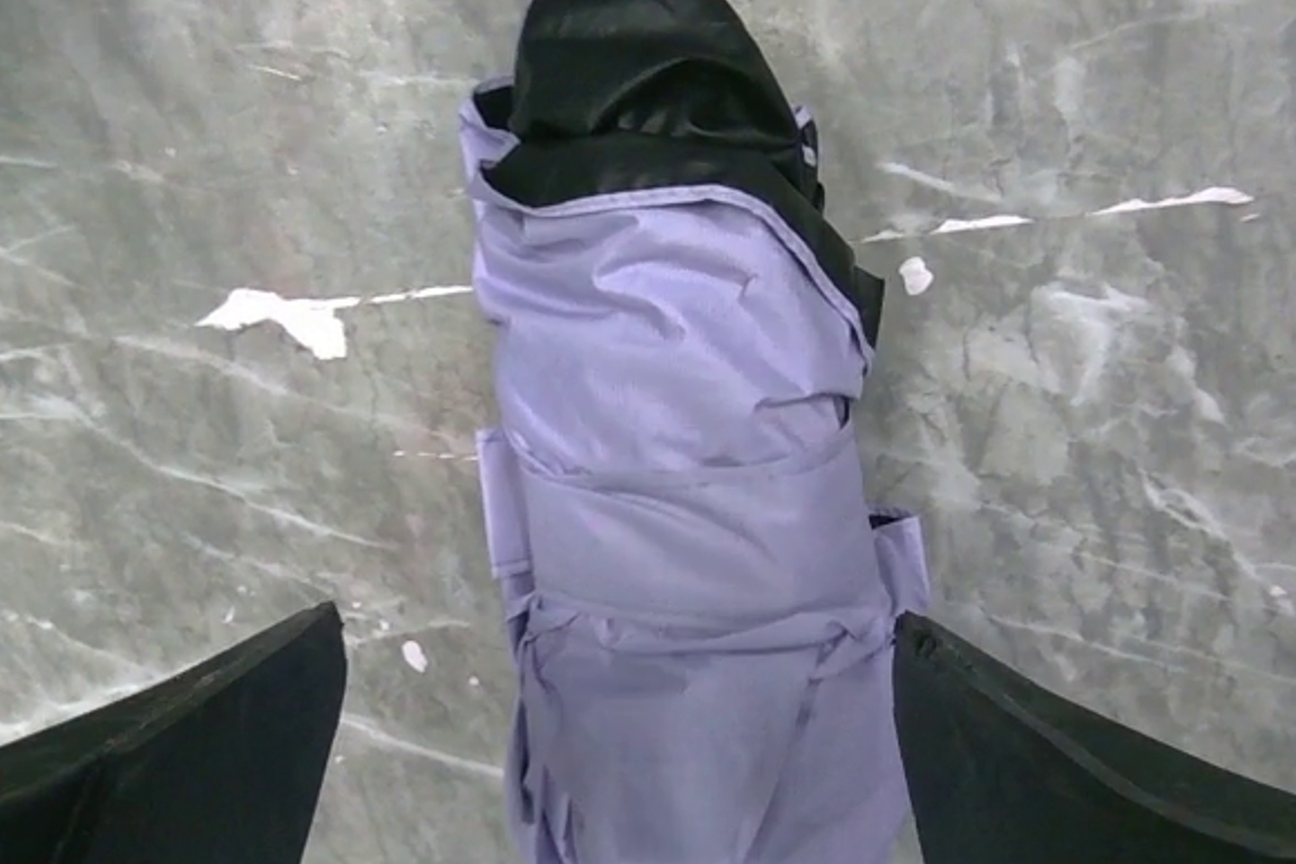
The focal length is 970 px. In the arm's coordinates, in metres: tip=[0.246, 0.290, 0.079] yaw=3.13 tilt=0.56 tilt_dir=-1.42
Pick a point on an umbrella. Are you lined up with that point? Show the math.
Umbrella: pixel (707, 572)
Going straight down, the gripper lands at: (621, 605)
Offset right in the picture ~ 0.013 m
Offset up in the picture ~ 0.006 m
Picture right, in the arm's axes = (cos(yaw), sin(yaw)) = (cos(3.13), sin(3.13)) = (-1.000, 0.012)
Picture up, in the arm's axes = (-sin(yaw), cos(yaw)) = (-0.012, -1.000)
Move = offset right * picture right + offset up * picture up = 0.013 * (-1.000, 0.012) + 0.006 * (-0.012, -1.000) = (-0.013, -0.006) m
New position = tip + move = (0.246, 0.290) + (-0.013, -0.006) = (0.233, 0.284) m
Distance to move = sqrt((-0.013)**2 + (-0.006)**2) = 0.014 m
Lined up (within 0.02 m)? 0.014 < 0.02, so yes
